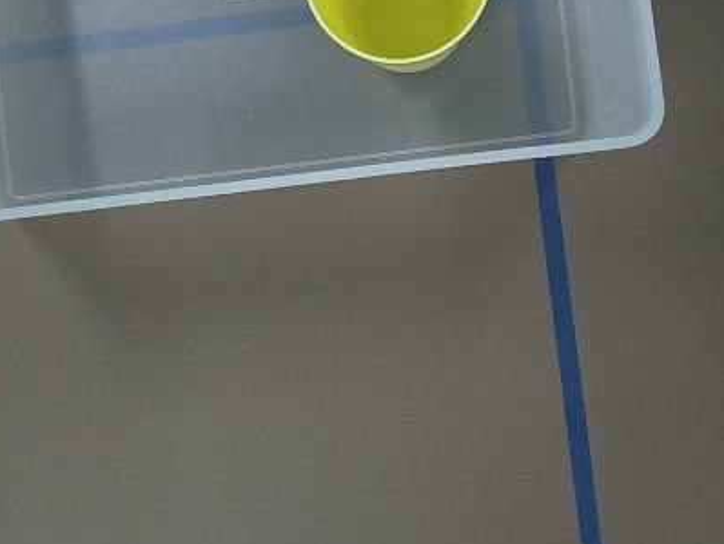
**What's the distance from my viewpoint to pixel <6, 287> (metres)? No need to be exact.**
About 0.44 metres.

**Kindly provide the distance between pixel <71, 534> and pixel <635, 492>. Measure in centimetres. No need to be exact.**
Around 28 centimetres.

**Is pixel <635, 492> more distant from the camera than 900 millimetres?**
no

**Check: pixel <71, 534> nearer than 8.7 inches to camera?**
no

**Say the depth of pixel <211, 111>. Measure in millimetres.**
I'd estimate 426 millimetres.

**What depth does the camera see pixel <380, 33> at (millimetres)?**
Close to 417 millimetres.

